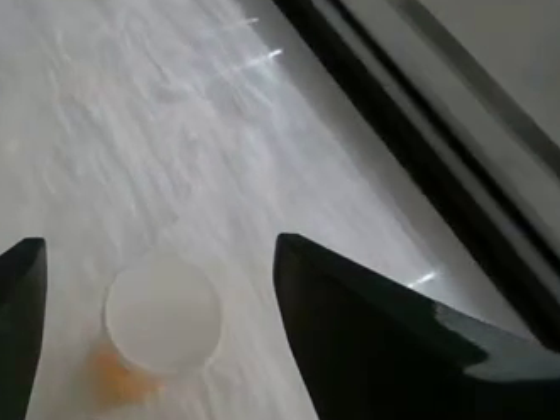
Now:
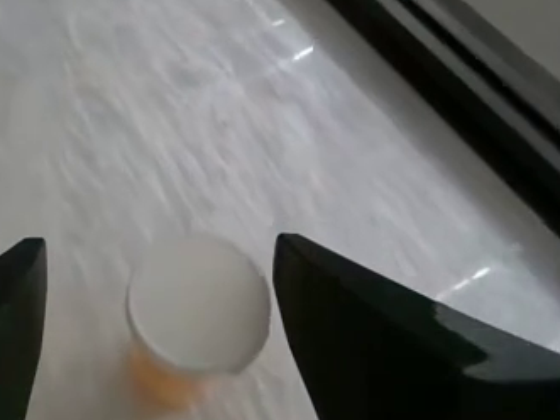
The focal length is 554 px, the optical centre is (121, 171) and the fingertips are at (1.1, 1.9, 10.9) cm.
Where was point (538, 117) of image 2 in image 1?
[459, 144]
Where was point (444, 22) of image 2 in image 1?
[385, 44]
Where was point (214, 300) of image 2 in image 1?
[175, 314]
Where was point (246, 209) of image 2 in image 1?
[206, 222]
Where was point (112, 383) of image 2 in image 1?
[76, 378]
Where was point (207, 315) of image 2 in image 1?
[169, 327]
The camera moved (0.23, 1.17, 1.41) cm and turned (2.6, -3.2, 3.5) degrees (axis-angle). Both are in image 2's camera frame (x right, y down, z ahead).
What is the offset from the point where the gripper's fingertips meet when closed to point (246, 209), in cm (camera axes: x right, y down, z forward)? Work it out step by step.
Match in image 1: (206, 222)
Lens distortion: small
Without the rotation = (206, 222) rotated by (-2.6, 3.2, -3.5) degrees = (242, 242)
Parallax in y = 242 - 209 = 33 px
Pixels from centre = 242 - 171 = 71 px
Depth = (focal length * move down - pixels from centre * move ahead) / parallax = (554 * 1.17 - 71 * 1.41) / 33 = (648.18 - 100.11) / 33 = 548.07 / 33 = 16.6 cm
Right of the camera = (x - centre x) * depth / focal length = (246 - 121) * 16.6 / 554 = 3.7 cm
Down from the camera = (y - centre y) * depth / focal length = (209 - 171) * 16.6 / 554 = 1.1 cm
Offset = (right, down, depth) - fingertips = (3.7, 1.1, 16.6) - (1.1, 1.9, 10.9) = (2.6, -0.8, 5.7) cm
If I closed now, would that point be between the fingertips? no
